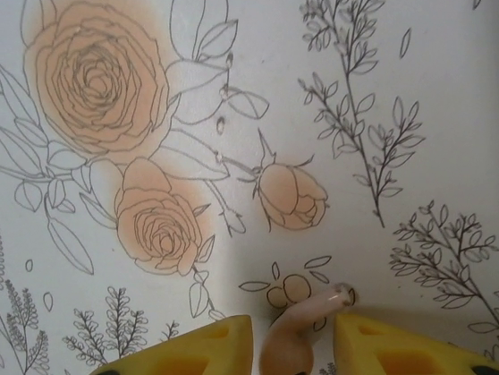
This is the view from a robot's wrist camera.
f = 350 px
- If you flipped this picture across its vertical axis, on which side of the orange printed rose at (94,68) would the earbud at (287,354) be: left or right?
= left
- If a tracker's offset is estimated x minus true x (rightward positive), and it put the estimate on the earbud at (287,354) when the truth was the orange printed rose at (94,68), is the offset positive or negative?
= positive
